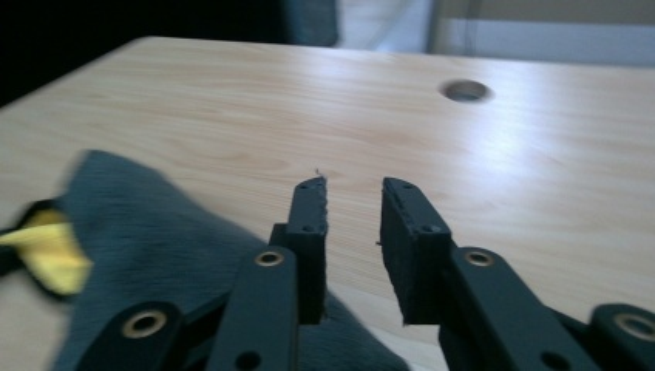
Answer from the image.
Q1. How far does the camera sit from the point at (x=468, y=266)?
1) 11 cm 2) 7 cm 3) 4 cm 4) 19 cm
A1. 2

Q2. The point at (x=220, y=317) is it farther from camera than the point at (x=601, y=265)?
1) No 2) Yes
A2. 1

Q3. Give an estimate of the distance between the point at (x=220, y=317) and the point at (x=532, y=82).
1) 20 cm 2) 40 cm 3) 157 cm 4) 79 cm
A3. 2

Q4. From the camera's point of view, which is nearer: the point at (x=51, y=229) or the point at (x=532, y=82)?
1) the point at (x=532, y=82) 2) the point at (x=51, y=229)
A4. 2

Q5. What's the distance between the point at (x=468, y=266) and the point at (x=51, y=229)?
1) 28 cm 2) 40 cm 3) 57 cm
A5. 1

